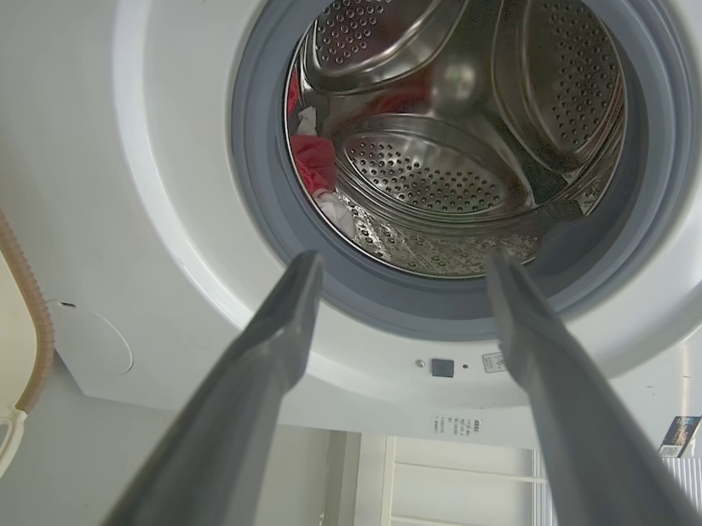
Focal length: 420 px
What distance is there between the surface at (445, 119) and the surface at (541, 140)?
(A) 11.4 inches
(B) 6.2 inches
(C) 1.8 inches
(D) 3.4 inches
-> B
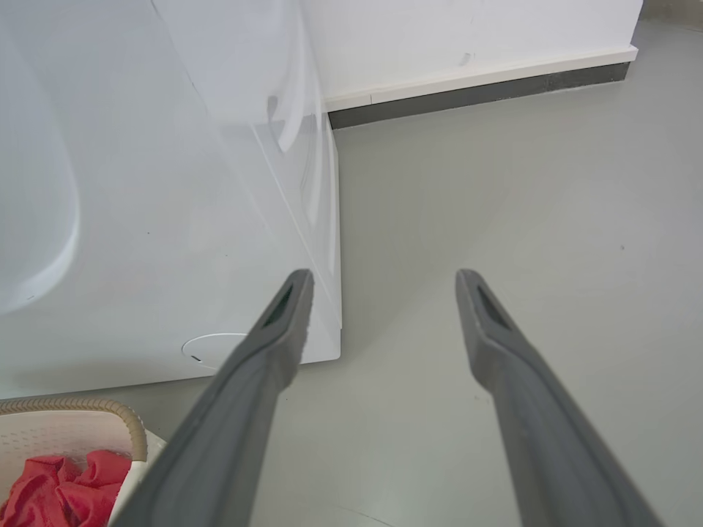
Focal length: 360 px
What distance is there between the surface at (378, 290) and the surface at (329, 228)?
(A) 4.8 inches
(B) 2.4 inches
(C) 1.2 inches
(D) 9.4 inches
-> A
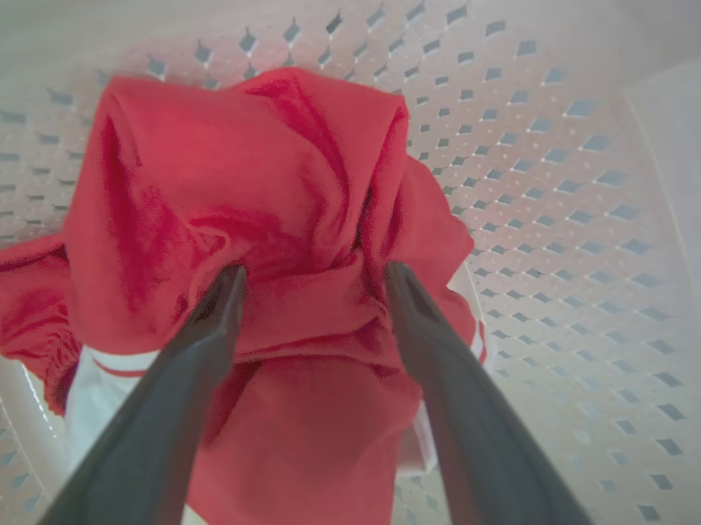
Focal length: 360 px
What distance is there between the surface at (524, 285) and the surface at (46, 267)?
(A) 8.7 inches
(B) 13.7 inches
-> A
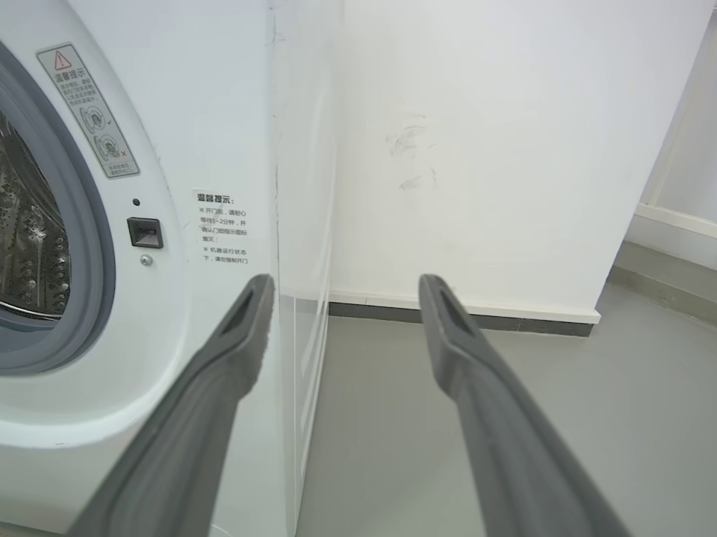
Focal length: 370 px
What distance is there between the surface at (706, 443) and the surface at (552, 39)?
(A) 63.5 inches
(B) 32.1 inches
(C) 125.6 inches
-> B
